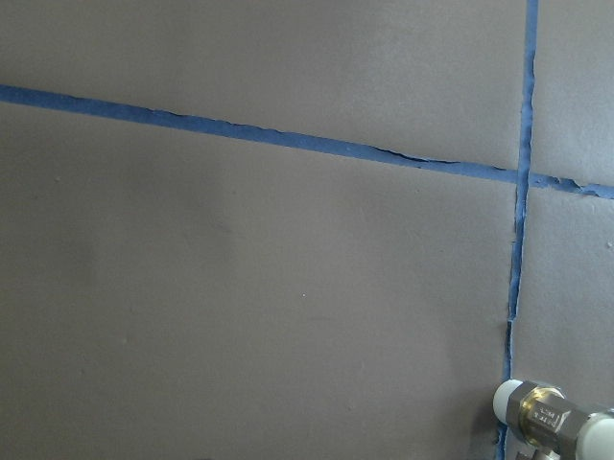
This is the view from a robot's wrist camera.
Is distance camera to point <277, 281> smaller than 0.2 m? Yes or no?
no

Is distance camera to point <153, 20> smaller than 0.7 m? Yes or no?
yes

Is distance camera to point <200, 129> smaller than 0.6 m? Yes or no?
yes

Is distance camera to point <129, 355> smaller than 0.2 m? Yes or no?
no

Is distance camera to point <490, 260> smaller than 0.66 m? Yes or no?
yes

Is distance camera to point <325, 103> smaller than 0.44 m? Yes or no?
yes

